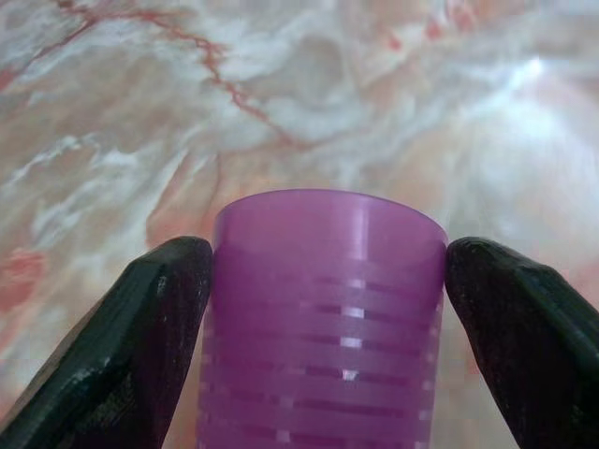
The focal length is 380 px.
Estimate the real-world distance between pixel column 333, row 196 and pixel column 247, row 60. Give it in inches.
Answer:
About 8.4 in apart.
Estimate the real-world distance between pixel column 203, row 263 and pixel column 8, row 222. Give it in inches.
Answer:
About 8.9 in apart.
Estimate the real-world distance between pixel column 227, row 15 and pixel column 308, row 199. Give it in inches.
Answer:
About 11.3 in apart.
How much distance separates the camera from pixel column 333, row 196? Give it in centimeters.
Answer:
Maybe 9.3 cm.
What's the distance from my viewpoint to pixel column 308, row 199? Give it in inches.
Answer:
Roughly 3.7 in.
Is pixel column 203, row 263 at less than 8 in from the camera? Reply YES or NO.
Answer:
YES
